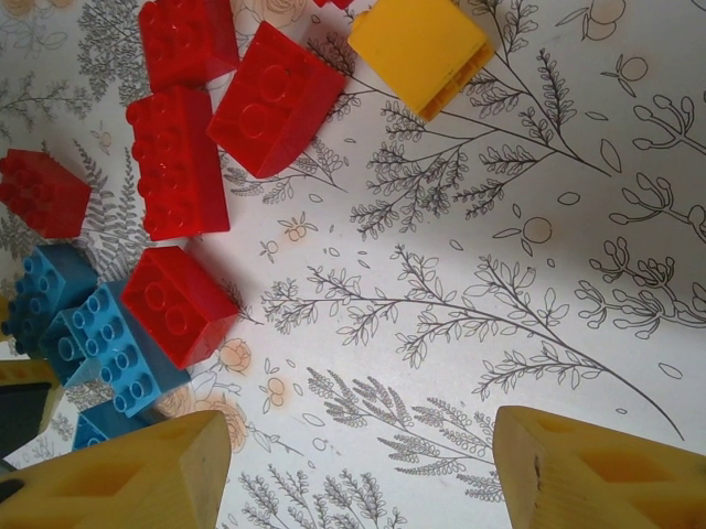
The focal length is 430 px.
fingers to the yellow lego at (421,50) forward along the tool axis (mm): 85
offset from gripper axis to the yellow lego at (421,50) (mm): 21 to the right; 76 up
